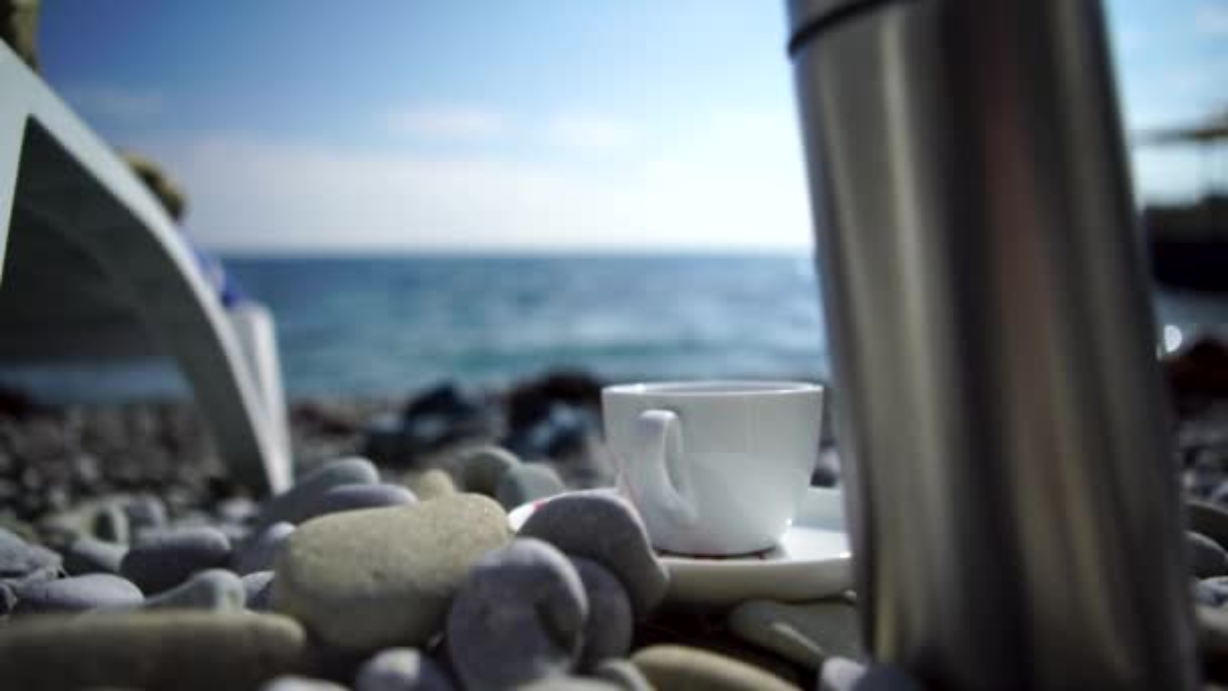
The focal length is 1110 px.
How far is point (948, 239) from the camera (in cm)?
29.7
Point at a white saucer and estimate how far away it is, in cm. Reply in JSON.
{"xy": [762, 572], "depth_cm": 40.5}
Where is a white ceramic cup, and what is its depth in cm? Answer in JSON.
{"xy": [713, 459], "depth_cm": 43.0}
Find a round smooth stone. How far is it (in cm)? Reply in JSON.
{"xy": [384, 570], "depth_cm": 38.1}
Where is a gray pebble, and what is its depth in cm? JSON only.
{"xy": [604, 542], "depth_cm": 40.2}
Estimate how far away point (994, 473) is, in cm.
29.7
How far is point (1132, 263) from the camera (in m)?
0.301
